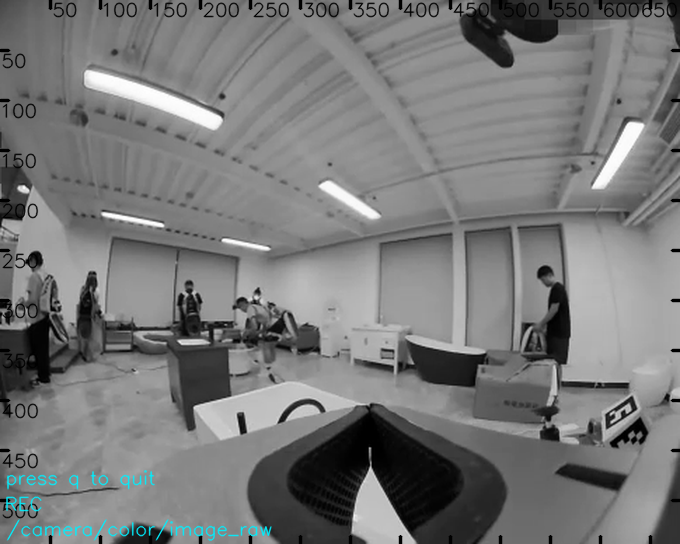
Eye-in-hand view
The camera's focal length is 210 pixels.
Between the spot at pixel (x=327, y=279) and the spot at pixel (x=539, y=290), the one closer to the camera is the spot at pixel (x=539, y=290).
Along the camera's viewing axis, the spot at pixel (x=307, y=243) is 555 centimetres out.
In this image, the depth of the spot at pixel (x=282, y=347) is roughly 508 centimetres.
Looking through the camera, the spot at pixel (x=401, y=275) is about 403 centimetres away.
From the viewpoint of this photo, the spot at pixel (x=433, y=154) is 218 centimetres away.
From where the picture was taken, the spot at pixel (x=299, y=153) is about 237 centimetres away.
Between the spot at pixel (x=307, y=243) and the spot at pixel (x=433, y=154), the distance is 391 centimetres.
